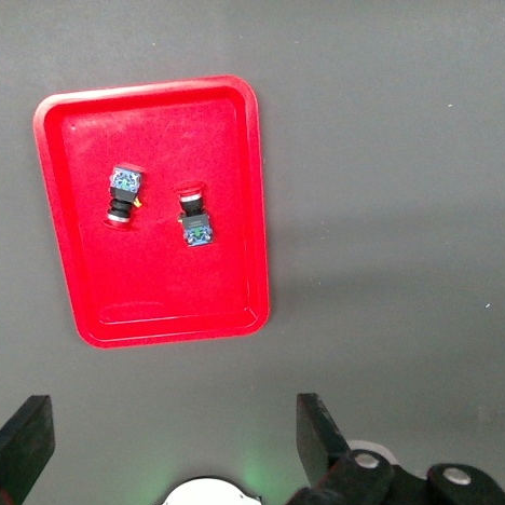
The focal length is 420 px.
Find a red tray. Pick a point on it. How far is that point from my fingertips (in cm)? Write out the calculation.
Where the fingertips would meet: pixel (176, 421), depth ≈ 16.4 cm
Red tray: pixel (146, 288), depth ≈ 58.5 cm
Forward = object depth - fingertip depth = 58.5 - 16.4 = 42.1 cm
Right of the fingertips ≈ -6.9 cm
Down from the fingertips ≈ -2.7 cm
Distance = √(forward² + right² + down²) = √(42.1² + (-6.9)² + (-2.7)²) = 42.7 cm
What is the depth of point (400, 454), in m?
0.682
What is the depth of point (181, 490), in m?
0.686
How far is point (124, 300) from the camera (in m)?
0.590
